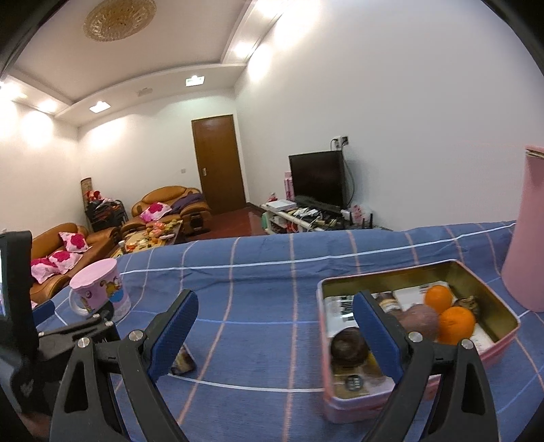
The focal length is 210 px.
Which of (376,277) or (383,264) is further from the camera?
(383,264)

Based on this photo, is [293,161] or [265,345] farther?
[293,161]

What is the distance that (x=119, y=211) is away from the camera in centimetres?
315.0

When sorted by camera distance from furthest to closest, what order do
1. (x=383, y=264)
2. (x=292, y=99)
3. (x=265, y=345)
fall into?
(x=292, y=99) → (x=383, y=264) → (x=265, y=345)

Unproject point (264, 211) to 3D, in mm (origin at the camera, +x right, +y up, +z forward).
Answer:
(-185, 417, 3859)

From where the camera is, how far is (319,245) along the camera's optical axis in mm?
296

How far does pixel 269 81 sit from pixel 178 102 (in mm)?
2333

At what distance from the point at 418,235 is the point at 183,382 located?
0.36 metres

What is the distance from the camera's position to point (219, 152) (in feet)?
13.17

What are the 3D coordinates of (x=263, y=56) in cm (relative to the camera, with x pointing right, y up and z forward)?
(-15.2, 253.7, 218.0)

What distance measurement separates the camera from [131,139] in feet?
10.42

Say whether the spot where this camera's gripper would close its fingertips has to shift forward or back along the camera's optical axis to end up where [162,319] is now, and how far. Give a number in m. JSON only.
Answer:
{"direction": "back", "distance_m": 0.051}

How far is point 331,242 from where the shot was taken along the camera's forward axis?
11.60 inches

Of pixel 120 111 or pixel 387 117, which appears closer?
pixel 387 117

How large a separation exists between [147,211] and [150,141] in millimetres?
1583

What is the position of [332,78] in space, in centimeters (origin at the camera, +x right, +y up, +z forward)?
(47.8, 128.6, 132.3)

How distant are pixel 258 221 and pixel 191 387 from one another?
339.2 centimetres

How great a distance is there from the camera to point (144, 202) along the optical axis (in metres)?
3.29

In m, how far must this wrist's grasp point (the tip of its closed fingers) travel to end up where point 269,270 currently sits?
0.16

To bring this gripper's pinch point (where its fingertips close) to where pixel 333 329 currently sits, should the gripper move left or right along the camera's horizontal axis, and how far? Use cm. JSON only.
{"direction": "right", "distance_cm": 6.5}

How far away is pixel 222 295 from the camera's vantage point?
11.27 inches

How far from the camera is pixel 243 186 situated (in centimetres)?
442.0

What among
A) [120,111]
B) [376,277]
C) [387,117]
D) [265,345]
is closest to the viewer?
[265,345]

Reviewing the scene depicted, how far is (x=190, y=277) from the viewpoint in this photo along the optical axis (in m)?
0.31

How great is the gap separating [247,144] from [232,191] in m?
1.08

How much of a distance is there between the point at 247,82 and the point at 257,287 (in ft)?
12.68

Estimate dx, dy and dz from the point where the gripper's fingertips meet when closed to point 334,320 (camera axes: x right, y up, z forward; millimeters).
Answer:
(68, -63, 90)
